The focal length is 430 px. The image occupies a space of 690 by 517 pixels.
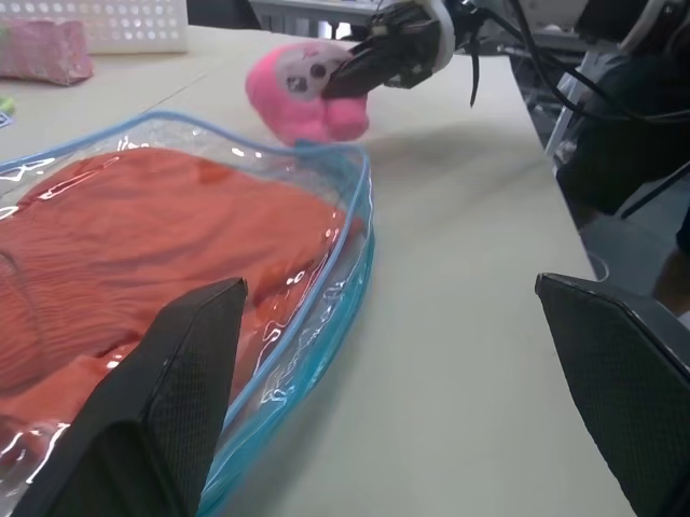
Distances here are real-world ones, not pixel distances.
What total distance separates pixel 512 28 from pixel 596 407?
33.1cm

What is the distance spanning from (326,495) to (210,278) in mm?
109

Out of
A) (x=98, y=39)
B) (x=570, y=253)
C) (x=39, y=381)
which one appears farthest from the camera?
(x=98, y=39)

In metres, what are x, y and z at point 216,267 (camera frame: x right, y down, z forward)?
(-0.063, 0.004, 0.207)

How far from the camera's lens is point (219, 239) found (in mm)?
223

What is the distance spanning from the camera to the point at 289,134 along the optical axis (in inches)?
12.92

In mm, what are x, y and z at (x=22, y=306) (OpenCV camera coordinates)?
(-133, 19, 173)

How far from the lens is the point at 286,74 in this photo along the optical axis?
0.318m

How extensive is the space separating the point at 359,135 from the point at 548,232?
158mm

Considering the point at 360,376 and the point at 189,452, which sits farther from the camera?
the point at 360,376

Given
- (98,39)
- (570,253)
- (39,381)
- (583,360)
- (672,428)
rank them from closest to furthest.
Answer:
(672,428) → (583,360) → (39,381) → (570,253) → (98,39)

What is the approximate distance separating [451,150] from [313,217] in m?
0.180

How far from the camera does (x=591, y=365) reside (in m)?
0.080

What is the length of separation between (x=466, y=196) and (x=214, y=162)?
17.9 centimetres

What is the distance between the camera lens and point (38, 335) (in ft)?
0.532

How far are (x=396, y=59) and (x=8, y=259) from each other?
0.894ft

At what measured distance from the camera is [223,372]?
0.276ft

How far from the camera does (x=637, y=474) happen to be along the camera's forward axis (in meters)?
0.068

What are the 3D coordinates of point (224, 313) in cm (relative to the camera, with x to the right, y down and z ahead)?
(-2.4, 1.1, 8.6)

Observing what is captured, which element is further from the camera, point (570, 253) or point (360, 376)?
point (570, 253)

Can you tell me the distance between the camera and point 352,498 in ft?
0.473

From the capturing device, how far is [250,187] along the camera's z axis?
0.265 metres
